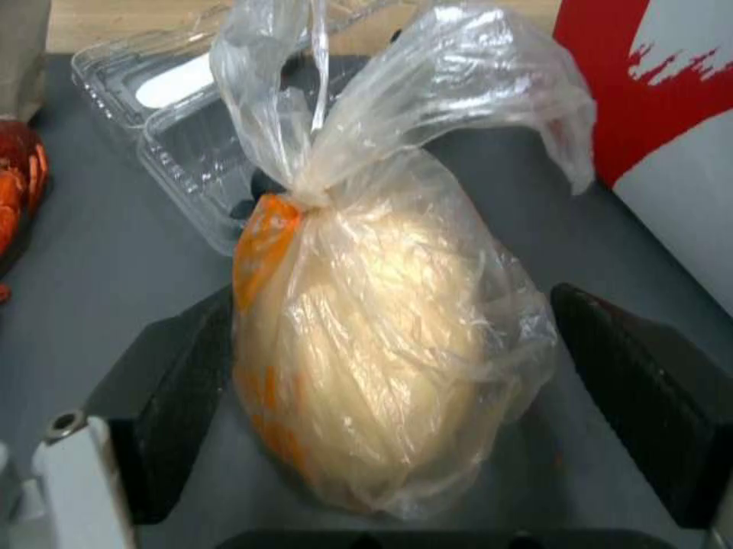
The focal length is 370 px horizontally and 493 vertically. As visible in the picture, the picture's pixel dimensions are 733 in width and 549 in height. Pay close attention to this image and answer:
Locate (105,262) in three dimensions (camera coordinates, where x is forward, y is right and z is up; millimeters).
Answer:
(169, -119, 4)

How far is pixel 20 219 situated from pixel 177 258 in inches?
3.24

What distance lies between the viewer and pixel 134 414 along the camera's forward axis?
0.228 feet

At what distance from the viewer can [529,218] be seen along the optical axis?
17.4 cm

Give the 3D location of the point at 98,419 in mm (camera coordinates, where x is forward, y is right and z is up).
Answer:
(69, -50, -20)

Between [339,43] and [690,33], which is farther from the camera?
[339,43]

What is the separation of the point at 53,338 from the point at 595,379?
19.4cm

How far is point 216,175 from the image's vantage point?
188 mm

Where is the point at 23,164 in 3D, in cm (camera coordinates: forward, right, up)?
(18.5, -17.2, 4.2)

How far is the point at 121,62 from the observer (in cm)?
27.5

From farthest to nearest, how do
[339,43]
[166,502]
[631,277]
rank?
[339,43]
[631,277]
[166,502]

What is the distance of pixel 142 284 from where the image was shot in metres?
0.161

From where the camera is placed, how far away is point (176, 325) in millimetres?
94

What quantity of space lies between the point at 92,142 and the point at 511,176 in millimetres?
242

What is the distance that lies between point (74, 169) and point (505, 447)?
24.3 cm

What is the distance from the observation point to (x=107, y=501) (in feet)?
0.199

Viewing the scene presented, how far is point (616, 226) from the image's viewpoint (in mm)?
169

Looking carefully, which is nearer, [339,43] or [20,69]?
[20,69]

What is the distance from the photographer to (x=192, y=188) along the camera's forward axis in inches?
7.47

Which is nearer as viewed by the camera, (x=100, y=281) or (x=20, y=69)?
(x=100, y=281)

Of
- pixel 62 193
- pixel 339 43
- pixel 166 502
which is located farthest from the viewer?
pixel 339 43

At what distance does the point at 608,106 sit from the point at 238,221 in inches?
6.92

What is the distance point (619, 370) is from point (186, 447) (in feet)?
0.348
